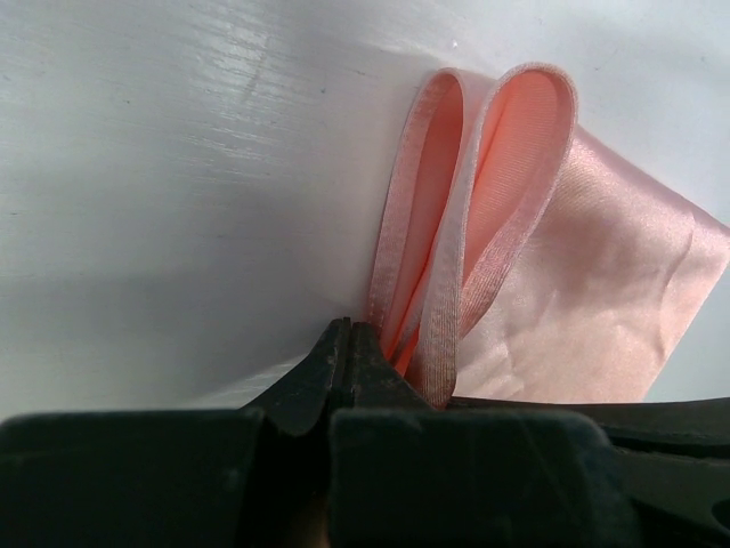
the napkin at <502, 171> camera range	14.4 cm
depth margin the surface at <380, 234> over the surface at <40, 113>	5.0 cm
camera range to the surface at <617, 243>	18.4 cm
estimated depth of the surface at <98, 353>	11.0 cm
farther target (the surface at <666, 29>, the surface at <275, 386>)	the surface at <666, 29>
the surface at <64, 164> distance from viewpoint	9.1 cm
